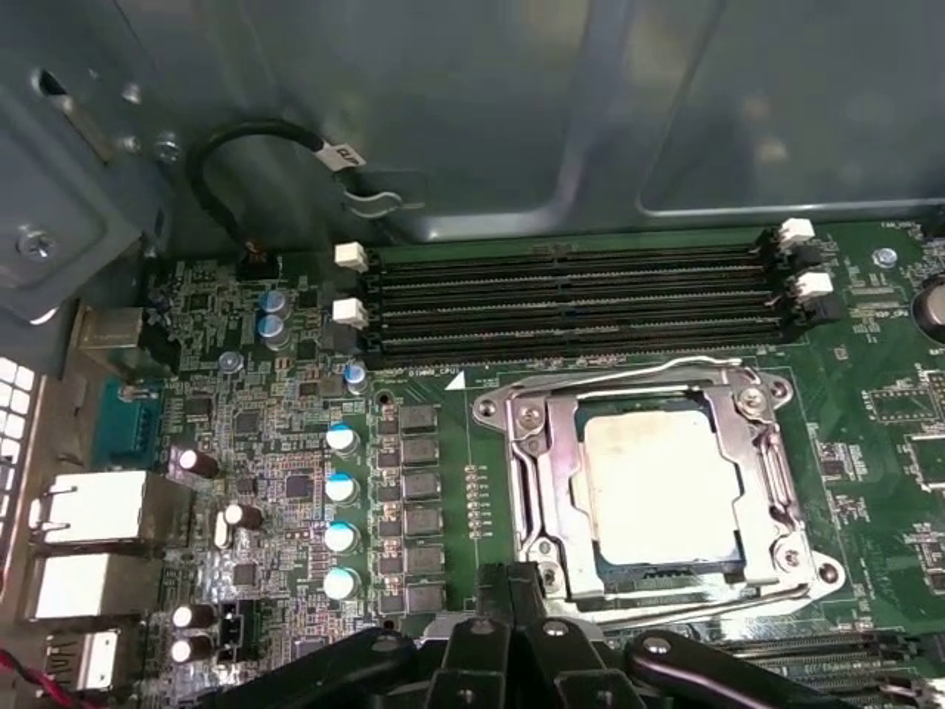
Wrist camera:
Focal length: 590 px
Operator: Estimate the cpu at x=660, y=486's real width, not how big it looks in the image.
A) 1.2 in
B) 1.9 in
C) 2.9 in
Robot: B) 1.9 in
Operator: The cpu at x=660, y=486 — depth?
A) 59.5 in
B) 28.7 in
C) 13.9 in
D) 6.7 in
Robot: D) 6.7 in
